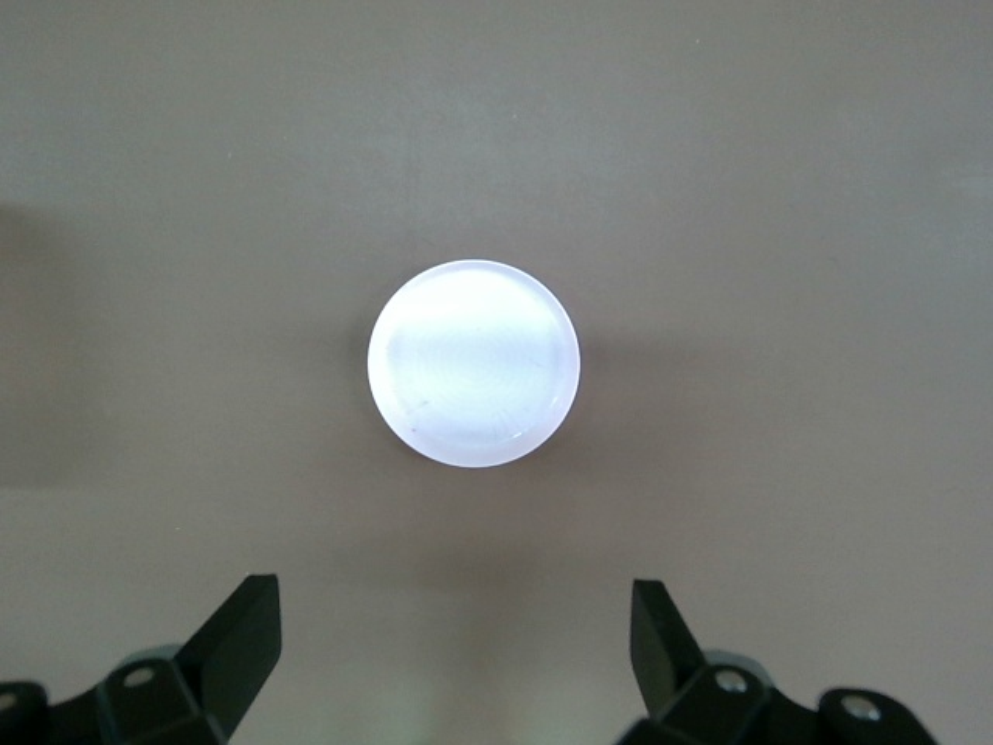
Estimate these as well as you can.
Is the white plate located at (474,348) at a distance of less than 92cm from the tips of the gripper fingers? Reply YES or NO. YES.
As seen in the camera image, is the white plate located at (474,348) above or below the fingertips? Above.
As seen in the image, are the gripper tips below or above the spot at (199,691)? Above.
